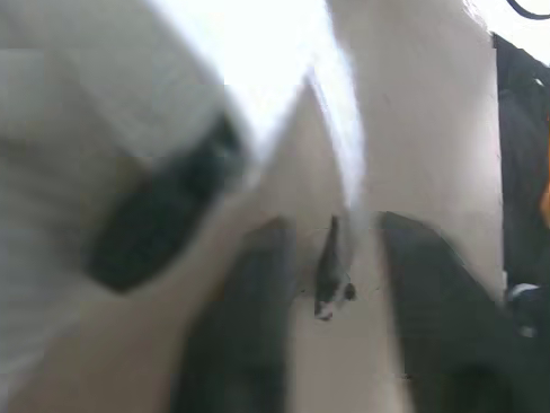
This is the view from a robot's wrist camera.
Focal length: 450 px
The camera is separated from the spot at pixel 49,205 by 2.9in.
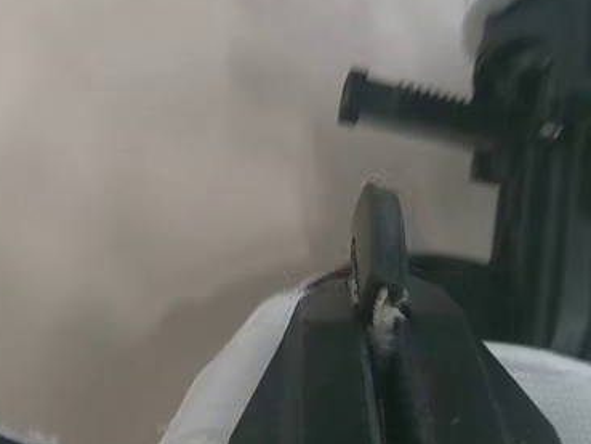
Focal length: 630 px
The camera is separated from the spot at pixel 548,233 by 5.3in.
